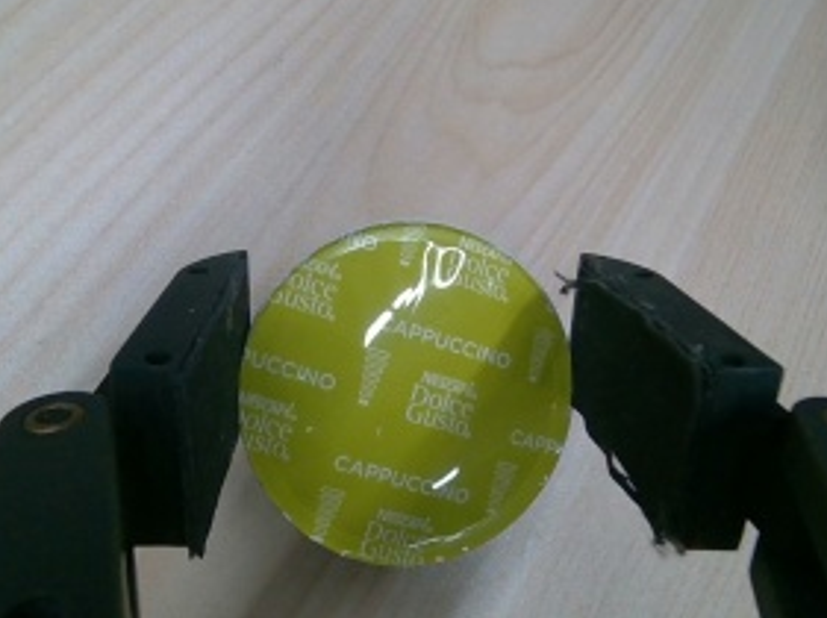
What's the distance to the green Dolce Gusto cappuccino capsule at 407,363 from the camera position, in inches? 3.4 inches
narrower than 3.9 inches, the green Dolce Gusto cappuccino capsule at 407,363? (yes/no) yes
